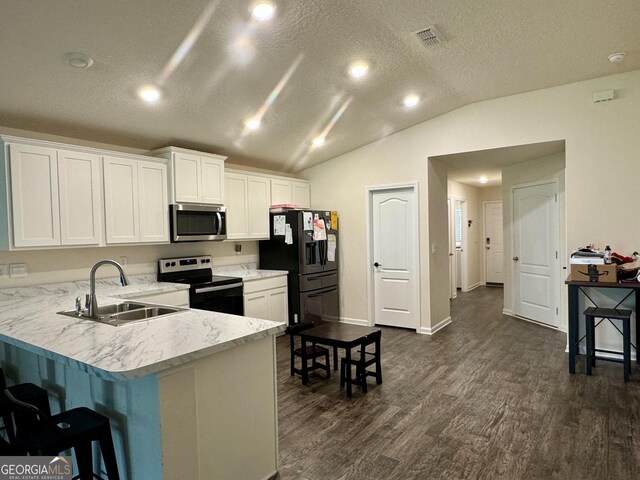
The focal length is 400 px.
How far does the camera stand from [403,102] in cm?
439

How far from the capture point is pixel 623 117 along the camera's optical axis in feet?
12.9

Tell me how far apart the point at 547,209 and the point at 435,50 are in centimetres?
312

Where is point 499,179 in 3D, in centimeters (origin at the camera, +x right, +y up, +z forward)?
(351, 118, 783)

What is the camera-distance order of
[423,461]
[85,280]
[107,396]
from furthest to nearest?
1. [85,280]
2. [423,461]
3. [107,396]

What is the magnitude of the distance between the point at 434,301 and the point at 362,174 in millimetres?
1991

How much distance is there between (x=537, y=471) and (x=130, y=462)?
2120 millimetres

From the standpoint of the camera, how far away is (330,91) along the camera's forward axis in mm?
3869

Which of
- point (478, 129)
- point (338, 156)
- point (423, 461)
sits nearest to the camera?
point (423, 461)

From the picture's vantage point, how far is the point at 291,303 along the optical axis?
5270 mm

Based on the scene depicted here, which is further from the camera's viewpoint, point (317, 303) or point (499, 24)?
point (317, 303)

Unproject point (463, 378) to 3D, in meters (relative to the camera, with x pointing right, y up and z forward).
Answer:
(1.31, -1.26, 3.64)

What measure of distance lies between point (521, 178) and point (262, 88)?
408cm

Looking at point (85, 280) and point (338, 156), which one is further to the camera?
point (338, 156)

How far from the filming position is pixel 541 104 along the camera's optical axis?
4316 mm

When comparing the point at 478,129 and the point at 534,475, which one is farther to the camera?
the point at 478,129

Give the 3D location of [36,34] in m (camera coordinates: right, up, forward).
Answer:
(-1.69, 1.23, 2.39)

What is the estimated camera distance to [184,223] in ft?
13.8

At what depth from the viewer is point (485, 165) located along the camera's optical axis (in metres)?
5.82

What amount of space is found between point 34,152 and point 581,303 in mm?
5278

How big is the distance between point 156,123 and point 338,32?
1936mm

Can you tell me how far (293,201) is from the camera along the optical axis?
5828 mm

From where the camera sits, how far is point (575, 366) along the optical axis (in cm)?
380
